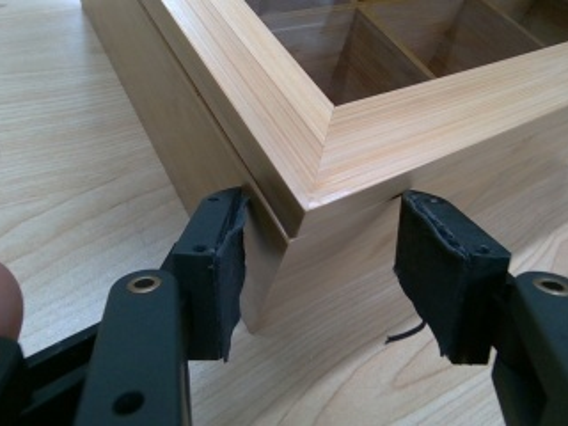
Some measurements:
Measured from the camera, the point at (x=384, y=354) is 15.4 centimeters away.
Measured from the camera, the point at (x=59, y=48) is 21.1 centimeters away.
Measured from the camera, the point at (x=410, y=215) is 8.9 centimeters away.
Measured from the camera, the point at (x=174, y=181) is 17.3 centimeters away.
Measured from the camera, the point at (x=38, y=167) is 16.8 centimeters away.
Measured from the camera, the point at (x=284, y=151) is 8.6 centimeters away.
